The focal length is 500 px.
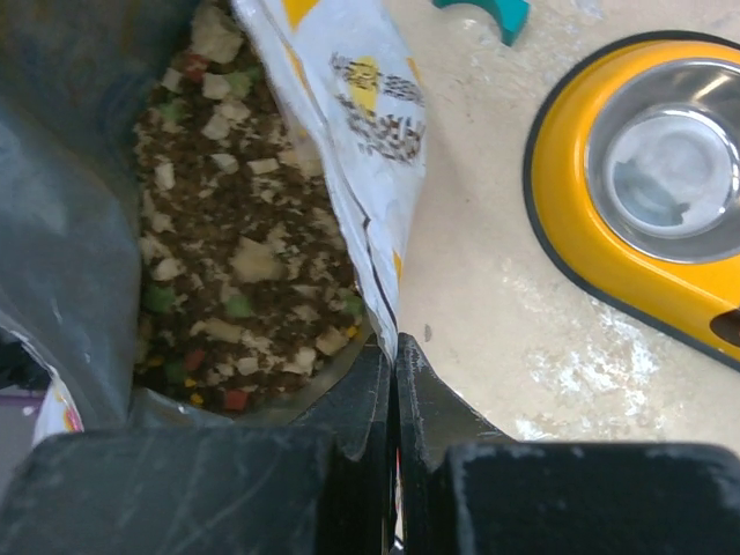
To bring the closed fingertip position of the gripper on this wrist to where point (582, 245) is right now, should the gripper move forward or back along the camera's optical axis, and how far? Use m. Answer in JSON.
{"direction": "forward", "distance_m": 0.209}

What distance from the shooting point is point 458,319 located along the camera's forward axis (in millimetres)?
402

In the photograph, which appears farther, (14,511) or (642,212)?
(642,212)

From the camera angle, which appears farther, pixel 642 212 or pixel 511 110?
pixel 511 110

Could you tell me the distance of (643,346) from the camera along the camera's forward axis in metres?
0.373

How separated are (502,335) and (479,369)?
0.107ft

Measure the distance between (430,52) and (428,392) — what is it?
0.372 meters

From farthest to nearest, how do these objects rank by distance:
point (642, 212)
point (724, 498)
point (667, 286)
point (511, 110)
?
1. point (511, 110)
2. point (642, 212)
3. point (667, 286)
4. point (724, 498)

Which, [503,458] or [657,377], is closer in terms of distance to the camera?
[503,458]

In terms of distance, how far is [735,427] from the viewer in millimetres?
359

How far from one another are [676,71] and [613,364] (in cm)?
21.6

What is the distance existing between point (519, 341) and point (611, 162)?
0.152m

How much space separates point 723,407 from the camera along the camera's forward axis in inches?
14.21

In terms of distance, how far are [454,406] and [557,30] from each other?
15.41 inches

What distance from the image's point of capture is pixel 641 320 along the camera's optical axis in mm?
374

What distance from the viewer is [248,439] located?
34 mm

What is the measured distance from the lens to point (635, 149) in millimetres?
366

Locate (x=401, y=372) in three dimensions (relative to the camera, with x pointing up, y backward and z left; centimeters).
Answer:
(-2.1, -11.2, -0.7)

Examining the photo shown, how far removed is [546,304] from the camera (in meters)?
0.388

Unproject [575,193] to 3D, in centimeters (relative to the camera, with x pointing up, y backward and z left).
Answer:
(5.9, -34.6, -14.5)

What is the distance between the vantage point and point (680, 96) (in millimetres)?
346

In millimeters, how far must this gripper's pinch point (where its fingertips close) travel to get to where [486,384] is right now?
270

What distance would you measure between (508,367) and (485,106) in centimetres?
20.9

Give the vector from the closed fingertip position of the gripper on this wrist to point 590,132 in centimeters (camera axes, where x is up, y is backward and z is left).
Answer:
(12.9, -19.4, -14.7)

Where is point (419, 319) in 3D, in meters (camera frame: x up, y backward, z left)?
(-0.034, -0.408, -0.040)

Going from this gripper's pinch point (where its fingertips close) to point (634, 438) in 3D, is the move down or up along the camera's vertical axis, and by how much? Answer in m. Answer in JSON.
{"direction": "down", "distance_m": 0.100}

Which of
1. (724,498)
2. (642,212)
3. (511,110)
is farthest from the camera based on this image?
(511,110)
